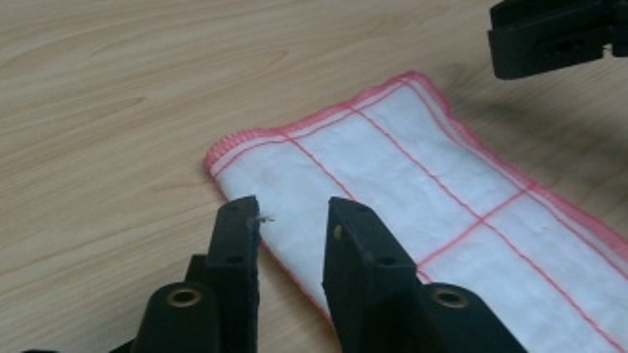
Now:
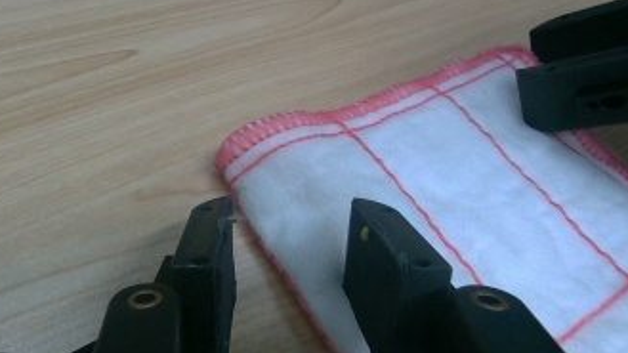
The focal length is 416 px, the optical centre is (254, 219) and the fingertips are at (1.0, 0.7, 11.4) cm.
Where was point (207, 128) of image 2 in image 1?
[196, 144]
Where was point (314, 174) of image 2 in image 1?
[267, 165]
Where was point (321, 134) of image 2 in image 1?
[272, 141]
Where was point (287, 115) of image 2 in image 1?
[248, 131]
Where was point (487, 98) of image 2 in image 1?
[389, 110]
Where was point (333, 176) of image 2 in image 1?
[279, 166]
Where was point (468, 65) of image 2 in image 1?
[376, 90]
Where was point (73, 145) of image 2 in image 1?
[109, 160]
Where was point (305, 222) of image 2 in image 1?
[265, 197]
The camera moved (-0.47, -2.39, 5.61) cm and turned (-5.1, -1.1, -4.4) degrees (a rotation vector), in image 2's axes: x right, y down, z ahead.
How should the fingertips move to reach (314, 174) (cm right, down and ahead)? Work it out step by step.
In image 1: (267, 165)
Lens distortion: small
Without the rotation = (267, 165) rotated by (5.1, 1.1, 4.4) degrees = (281, 128)
Disparity in y = 128 - 174 = -46 px
Pixels from centre = 128 - 219 = -91 px
Depth = (focal length · move down - pixels from centre · move ahead) / disparity = (416 · (-2.39) - (-91) · 5.61) / (-46) = (-994.24 - (-510.51)) / (-46) = -483.73 / (-46) = 10.5 cm
Right of the camera = (x - centre x) · depth / focal length = (314 - 254) · 10.5 / 416 = 1.5 cm
Down from the camera = (y - centre y) · depth / focal length = (174 - 219) · 10.5 / 416 = -1.1 cm
Offset = (right, down, depth) - fingertips = (1.5, -1.1, 10.5) - (1.0, 0.7, 11.4) = (0.5, -1.8, -0.9) cm
Between the fingers? no
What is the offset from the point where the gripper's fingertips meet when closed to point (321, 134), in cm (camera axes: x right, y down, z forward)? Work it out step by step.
In image 1: (272, 141)
Lens distortion: small
Without the rotation = (272, 141) rotated by (5.1, 1.1, 4.4) degrees = (288, 104)
Disparity in x = 288 - 321 = -33 px
Pixels from centre = 288 - 254 = 34 px
Depth = (focal length · move right - pixels from centre · move ahead) / disparity = (416 · (-0.47) - 34 · 5.61) / (-33) = (-195.52 - 190.74) / (-33) = -386.26 / (-33) = 11.7 cm
Right of the camera = (x - centre x) · depth / focal length = (321 - 254) · 11.7 / 416 = 1.9 cm
Down from the camera = (y - centre y) · depth / focal length = (134 - 219) · 11.7 / 416 = -2.4 cm
Offset = (right, down, depth) - fingertips = (1.9, -2.4, 11.7) - (1.0, 0.7, 11.4) = (0.9, -3.1, 0.3) cm
Between the fingers? no
